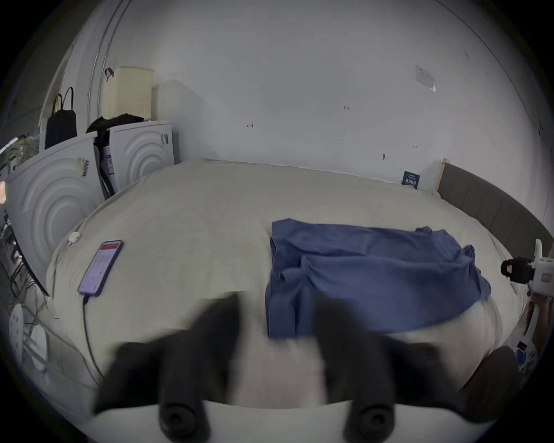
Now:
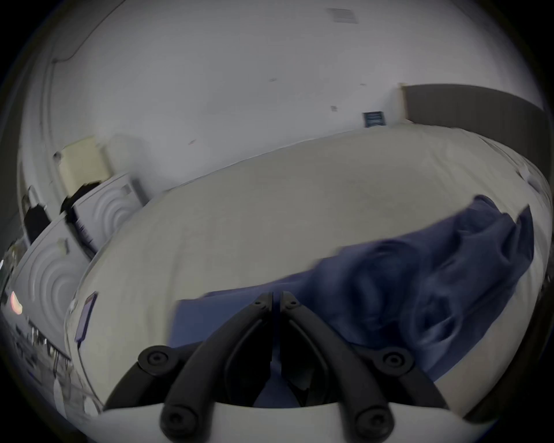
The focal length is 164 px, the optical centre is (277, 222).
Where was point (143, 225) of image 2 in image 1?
[189, 188]
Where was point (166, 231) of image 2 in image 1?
[234, 212]
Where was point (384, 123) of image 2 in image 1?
[417, 187]
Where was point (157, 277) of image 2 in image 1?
[245, 261]
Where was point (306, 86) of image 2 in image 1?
[372, 129]
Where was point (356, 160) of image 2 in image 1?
[401, 220]
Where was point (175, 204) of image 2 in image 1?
[230, 183]
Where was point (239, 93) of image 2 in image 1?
[314, 106]
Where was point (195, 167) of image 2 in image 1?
[242, 150]
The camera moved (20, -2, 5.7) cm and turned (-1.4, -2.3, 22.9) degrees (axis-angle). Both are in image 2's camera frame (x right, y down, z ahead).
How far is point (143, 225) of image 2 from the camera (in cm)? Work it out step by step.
Match in image 1: (189, 188)
Lens distortion: too large to triangulate
Depth by eye ≈ 52.7 cm
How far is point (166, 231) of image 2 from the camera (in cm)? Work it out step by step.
Match in image 1: (234, 212)
Lens distortion: too large to triangulate
Depth by eye ≈ 38.2 cm
